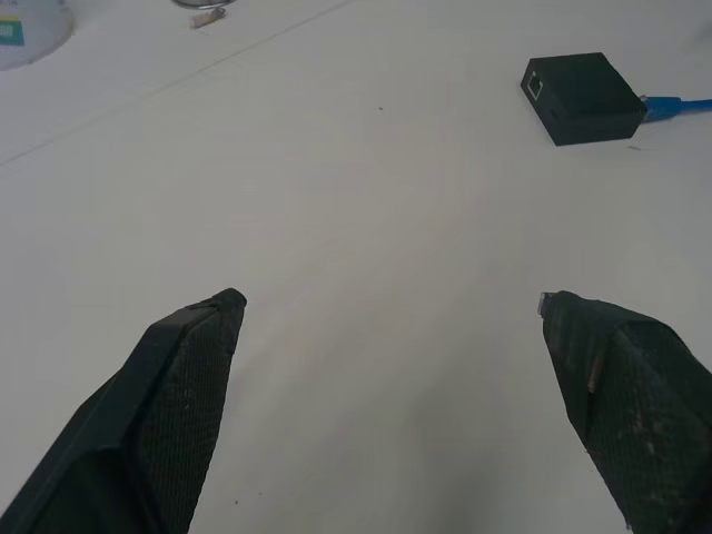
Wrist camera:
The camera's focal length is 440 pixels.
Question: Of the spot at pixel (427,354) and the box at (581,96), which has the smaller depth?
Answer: the spot at pixel (427,354)

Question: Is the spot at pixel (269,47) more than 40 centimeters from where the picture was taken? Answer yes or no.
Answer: no

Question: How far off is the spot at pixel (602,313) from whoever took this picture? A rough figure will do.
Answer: 8 centimeters

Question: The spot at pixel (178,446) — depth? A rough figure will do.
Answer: 7 centimeters

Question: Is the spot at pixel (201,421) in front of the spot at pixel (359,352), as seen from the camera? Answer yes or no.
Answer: yes

